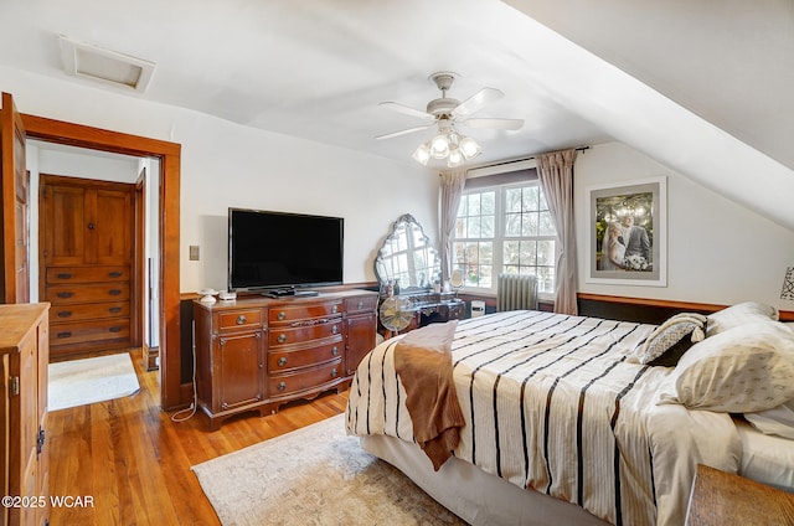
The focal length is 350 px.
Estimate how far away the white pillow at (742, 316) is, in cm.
185.2
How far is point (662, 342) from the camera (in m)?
1.741
